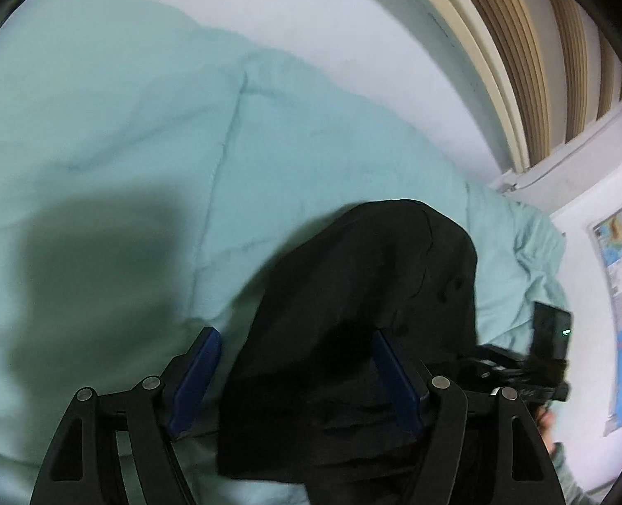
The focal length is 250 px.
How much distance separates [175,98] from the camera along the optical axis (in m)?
0.106

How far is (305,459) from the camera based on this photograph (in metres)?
0.084

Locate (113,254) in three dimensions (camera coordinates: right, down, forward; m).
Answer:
(-0.086, 0.000, 0.087)

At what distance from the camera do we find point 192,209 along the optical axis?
0.110m

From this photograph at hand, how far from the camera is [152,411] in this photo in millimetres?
53

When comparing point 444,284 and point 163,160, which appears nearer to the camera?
point 163,160

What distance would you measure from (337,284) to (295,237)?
0.038 meters

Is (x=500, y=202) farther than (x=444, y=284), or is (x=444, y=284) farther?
(x=500, y=202)

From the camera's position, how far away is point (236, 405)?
0.319ft

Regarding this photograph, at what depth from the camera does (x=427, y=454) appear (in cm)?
4.3

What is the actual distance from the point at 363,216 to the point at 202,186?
0.095 meters

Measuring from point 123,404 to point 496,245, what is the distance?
55.7cm

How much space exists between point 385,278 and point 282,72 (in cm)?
16.5

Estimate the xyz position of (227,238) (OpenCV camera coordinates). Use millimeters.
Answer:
(-41, -7, 121)

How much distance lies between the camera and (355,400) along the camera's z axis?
0.110m

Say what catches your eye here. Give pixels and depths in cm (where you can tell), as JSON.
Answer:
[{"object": "map poster", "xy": [617, 302]}, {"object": "pale green quilt", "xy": [139, 147], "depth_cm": 9.5}]

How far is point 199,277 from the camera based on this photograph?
10.8cm
